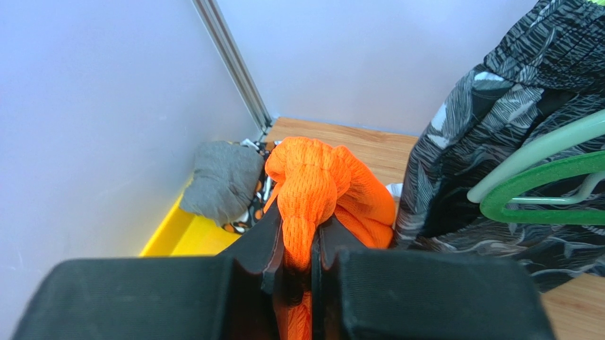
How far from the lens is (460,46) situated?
47.4cm

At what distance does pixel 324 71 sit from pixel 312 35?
0.265ft

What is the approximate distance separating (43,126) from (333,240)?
0.49m

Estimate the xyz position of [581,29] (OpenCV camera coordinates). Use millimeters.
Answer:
(129, -63, 138)

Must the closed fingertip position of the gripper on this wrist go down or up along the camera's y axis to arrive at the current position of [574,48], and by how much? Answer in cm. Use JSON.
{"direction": "up", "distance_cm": 7.4}

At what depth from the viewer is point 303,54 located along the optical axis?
61.7 cm

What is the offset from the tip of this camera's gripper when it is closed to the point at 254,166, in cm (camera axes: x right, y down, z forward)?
(-8.0, -2.2, 41.5)

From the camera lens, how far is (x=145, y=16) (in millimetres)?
508

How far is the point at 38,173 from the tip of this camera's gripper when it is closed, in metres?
0.45

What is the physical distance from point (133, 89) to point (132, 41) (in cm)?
7.6

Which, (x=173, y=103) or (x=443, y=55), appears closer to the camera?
(x=443, y=55)

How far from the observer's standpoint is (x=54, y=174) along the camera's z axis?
43.5 cm

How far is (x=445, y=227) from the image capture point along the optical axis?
24.0cm

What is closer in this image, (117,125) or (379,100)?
(117,125)

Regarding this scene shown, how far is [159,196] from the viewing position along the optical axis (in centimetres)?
60.4

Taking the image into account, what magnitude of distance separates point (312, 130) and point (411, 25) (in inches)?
13.25

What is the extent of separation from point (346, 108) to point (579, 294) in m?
0.68

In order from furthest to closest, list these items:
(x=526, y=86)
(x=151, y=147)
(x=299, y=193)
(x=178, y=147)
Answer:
1. (x=178, y=147)
2. (x=151, y=147)
3. (x=526, y=86)
4. (x=299, y=193)

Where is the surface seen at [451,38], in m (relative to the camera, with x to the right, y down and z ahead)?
(0.239, -0.204, 0.472)

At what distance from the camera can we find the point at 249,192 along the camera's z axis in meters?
0.56

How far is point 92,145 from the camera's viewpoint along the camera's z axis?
1.551 ft

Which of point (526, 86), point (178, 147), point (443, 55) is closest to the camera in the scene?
point (526, 86)

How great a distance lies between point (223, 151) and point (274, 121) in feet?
0.95

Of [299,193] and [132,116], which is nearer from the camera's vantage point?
[299,193]

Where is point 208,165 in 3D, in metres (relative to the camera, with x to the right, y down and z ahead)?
(-0.168, -0.006, 0.569)

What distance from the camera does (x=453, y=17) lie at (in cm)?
44.6

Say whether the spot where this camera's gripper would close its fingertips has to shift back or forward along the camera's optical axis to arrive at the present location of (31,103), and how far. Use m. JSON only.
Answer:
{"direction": "forward", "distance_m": 0.247}
